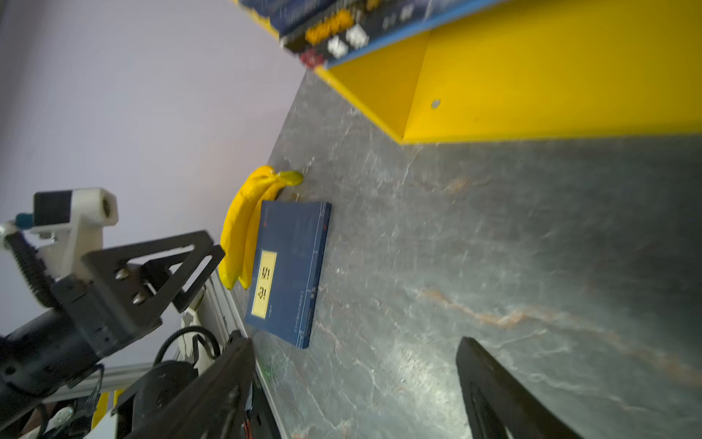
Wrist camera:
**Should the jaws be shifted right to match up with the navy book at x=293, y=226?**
Nope.

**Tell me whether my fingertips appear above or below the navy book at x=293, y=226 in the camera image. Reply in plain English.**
The fingertips appear below the navy book at x=293, y=226 in the camera image.

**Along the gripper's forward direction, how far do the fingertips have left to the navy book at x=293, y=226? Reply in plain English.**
0.267m forward.

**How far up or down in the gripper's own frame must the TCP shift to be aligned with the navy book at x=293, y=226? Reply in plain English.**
Shift 0.101m down.

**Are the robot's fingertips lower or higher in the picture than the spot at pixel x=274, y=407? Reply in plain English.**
The robot's fingertips are higher in the picture.

